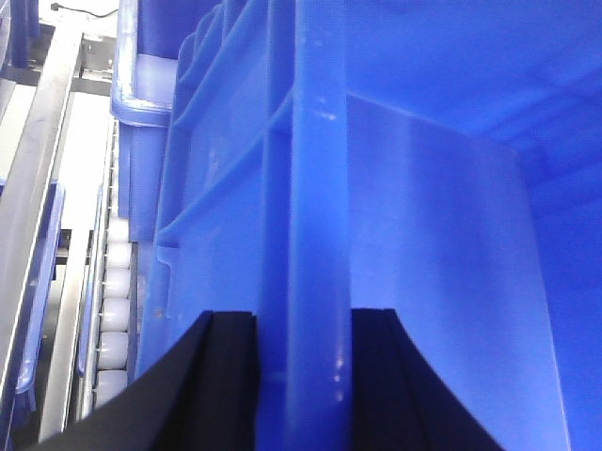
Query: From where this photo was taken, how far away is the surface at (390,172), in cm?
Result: 32.2 centimetres
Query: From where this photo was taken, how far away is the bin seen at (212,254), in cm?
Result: 19.2 centimetres
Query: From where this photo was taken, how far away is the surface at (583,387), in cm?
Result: 32.2 centimetres
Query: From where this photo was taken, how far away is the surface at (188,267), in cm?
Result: 22.6 centimetres
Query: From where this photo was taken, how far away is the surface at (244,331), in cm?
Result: 9.8 centimetres
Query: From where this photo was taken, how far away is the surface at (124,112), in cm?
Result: 33.7 centimetres
